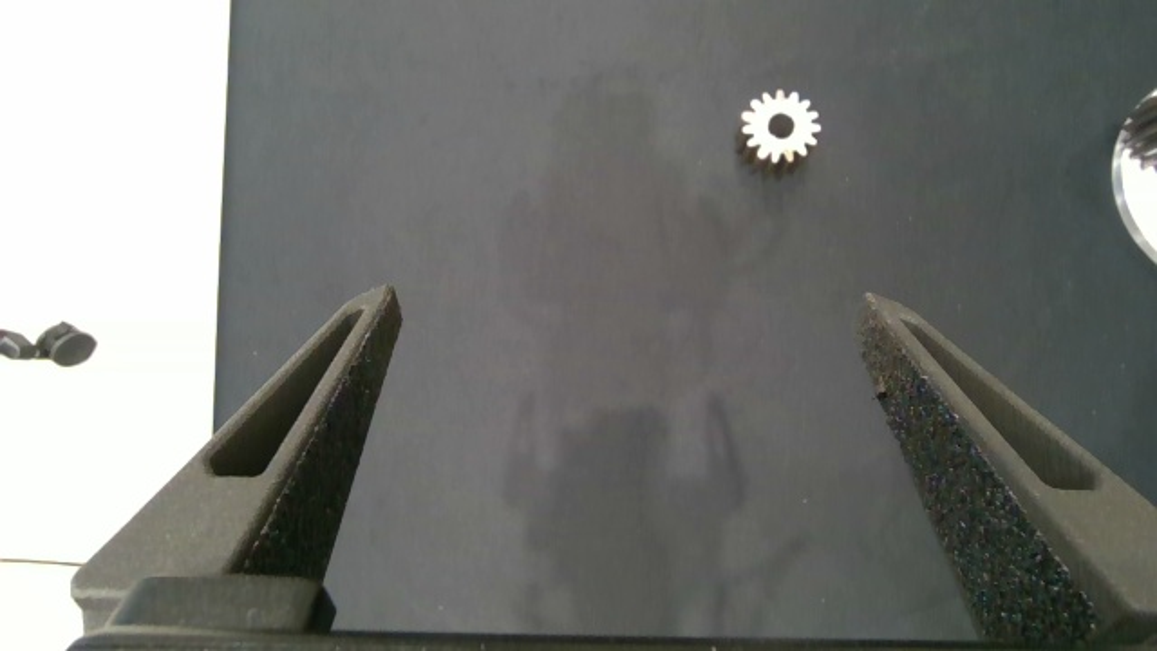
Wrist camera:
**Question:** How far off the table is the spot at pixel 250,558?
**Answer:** Approx. 280 millimeters.

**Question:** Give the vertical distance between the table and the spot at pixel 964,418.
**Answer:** Approx. 253 millimeters.

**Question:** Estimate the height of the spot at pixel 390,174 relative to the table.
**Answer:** Approx. 0 millimeters.

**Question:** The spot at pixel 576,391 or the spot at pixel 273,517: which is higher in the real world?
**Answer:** The spot at pixel 273,517.

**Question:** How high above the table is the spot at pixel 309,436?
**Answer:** Approx. 266 millimeters.

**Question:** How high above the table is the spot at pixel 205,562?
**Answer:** Approx. 283 millimeters.

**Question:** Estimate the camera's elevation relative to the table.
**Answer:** Approx. 346 millimeters.

